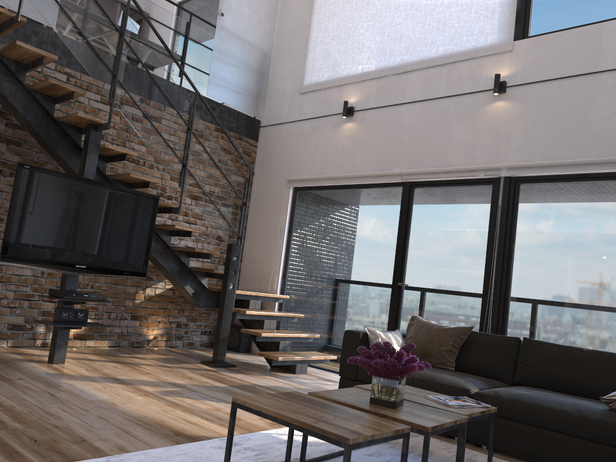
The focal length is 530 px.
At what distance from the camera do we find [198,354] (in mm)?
5803

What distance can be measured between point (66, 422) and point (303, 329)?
348 centimetres

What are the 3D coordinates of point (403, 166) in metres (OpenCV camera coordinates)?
(0.97, -0.65, 5.45)

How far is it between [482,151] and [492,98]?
19.6 inches

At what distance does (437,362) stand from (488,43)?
3001mm

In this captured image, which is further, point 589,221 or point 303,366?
point 303,366

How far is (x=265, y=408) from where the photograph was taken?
216cm

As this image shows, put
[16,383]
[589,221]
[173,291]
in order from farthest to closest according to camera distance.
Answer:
[173,291] → [589,221] → [16,383]

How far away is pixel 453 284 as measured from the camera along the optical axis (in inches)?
196

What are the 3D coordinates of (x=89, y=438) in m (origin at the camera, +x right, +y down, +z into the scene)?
(-1.07, 1.02, 2.61)

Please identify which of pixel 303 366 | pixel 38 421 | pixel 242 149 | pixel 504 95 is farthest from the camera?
pixel 242 149

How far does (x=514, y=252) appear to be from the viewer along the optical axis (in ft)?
15.2

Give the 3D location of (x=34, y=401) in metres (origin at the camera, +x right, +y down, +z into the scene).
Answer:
(-1.61, 1.01, 3.13)

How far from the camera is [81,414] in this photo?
9.81ft

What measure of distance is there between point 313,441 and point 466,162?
3069mm

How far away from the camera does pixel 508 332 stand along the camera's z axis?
4567mm

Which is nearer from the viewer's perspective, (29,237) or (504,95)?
(29,237)

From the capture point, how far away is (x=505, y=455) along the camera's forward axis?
127 inches

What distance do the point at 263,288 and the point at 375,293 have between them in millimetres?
1592

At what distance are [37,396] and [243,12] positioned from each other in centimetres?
513

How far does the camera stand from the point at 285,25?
23.0 feet

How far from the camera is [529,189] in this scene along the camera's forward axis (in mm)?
4652
